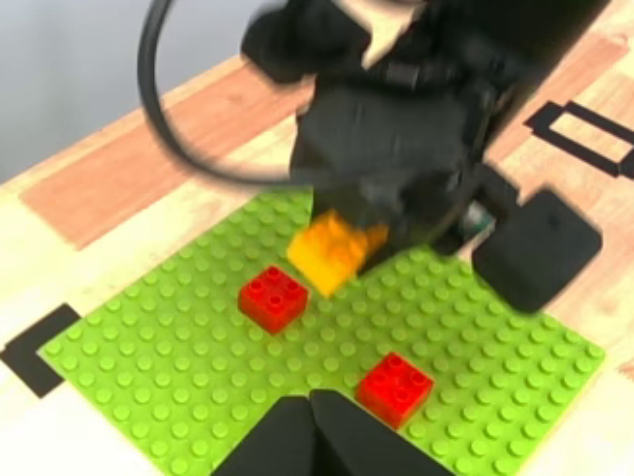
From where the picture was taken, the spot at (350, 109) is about 29.9 cm away.
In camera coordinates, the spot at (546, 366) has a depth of 48.4 cm.
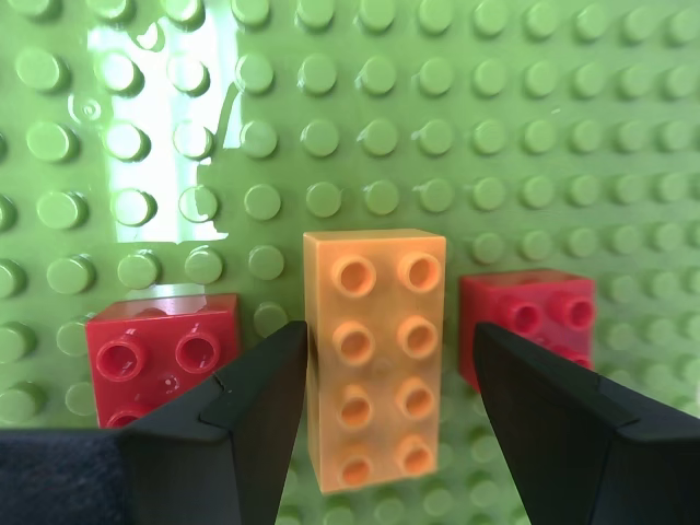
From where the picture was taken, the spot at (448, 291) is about 13.1 cm away.
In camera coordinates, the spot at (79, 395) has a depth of 11.3 cm.
